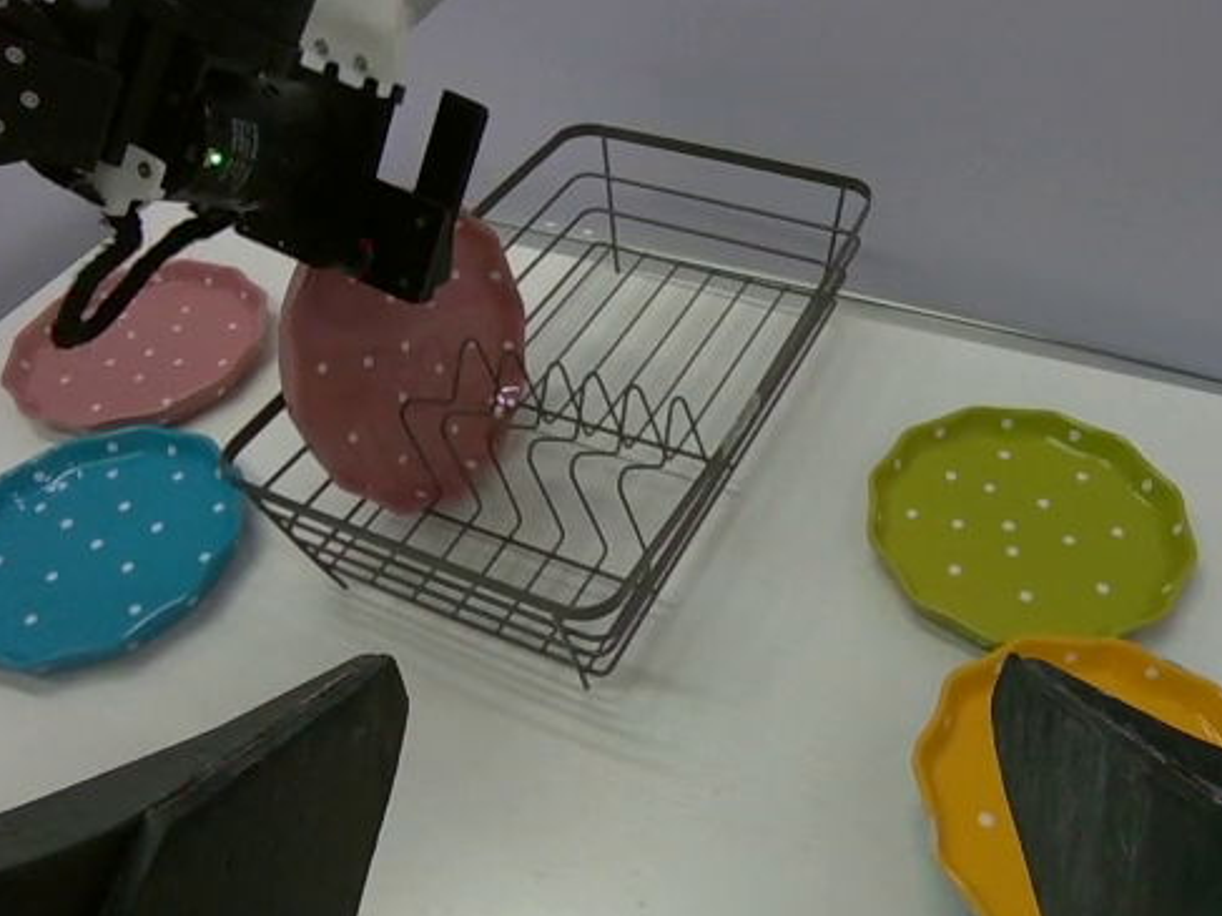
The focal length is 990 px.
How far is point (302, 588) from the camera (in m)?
0.61
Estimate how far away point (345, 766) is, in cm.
12.6
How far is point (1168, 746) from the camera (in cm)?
10.1
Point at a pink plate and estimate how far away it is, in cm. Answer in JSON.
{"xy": [189, 337], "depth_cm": 77.1}
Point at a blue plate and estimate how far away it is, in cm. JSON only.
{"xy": [94, 540], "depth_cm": 63.7}
